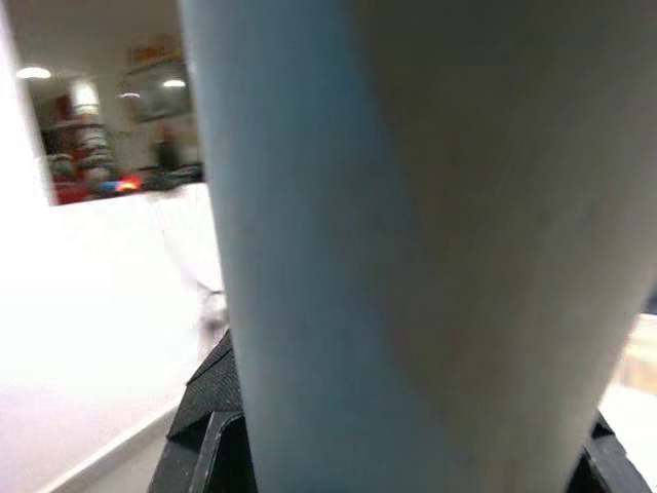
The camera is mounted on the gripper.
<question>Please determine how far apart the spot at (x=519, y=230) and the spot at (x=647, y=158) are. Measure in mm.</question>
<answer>About 18 mm apart.</answer>
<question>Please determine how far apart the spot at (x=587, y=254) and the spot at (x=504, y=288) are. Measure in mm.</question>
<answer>About 11 mm apart.</answer>
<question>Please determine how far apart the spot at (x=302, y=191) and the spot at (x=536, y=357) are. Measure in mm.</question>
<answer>About 37 mm apart.</answer>
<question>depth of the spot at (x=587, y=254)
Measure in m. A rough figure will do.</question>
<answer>It's 0.05 m away.</answer>
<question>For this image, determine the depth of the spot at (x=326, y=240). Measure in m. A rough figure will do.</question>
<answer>Around 0.05 m.</answer>
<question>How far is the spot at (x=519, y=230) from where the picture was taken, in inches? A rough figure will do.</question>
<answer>Roughly 2 in.</answer>
